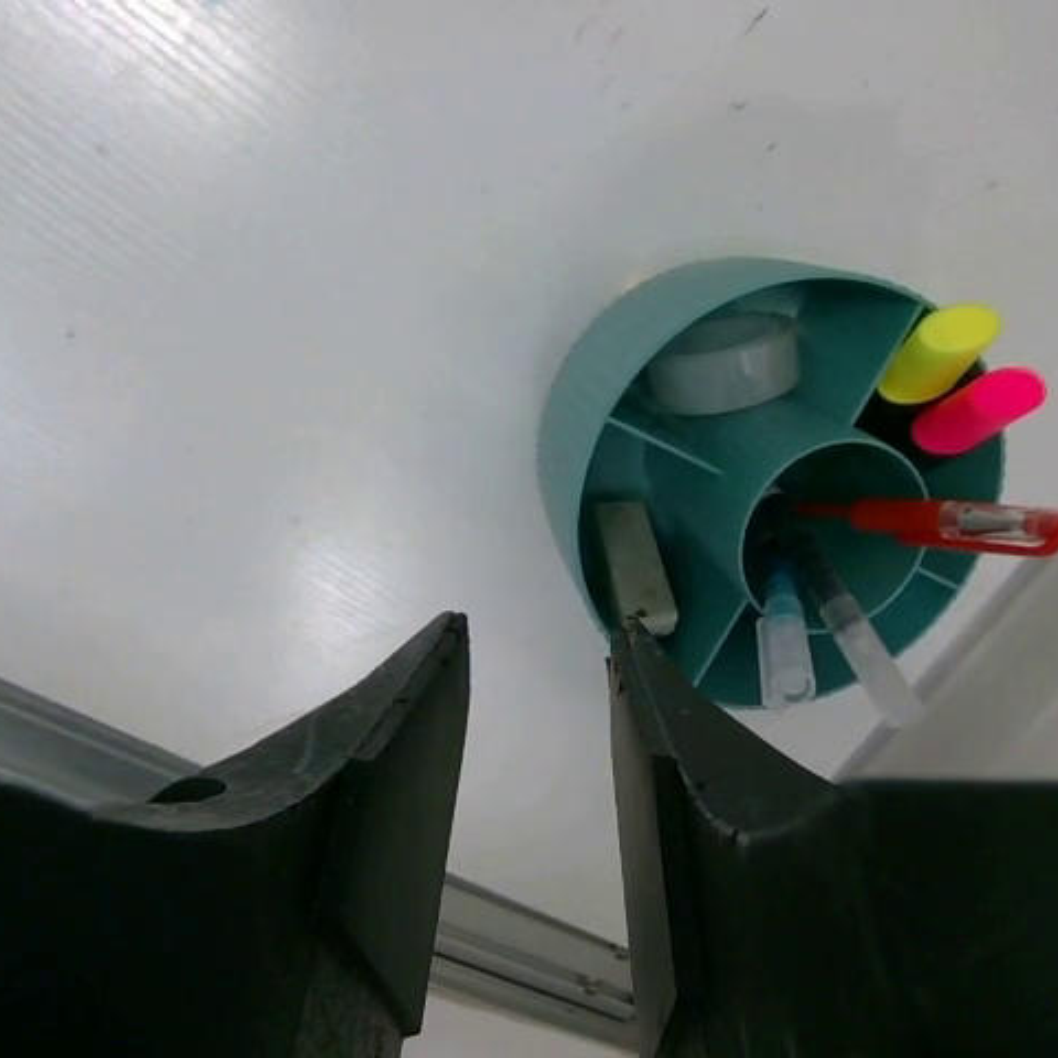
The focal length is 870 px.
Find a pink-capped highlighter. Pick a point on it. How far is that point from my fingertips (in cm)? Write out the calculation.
Where the fingertips would meet: at (536, 634), depth: about 14.9 cm
Pink-capped highlighter: at (1003, 395), depth: about 25.0 cm
Forward = object depth - fingertip depth = 25.0 - 14.9 = 10.1 cm
Right of the fingertips: about 13.2 cm
Down from the fingertips: about -5.6 cm
Total distance = sqrt(forward^2 + right^2 + down^2) = sqrt(10.1^2 + 13.2^2 + (-5.6)^2) = 17.5 cm
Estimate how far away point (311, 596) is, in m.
0.35
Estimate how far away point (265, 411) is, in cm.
32.1
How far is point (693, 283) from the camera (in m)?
0.27
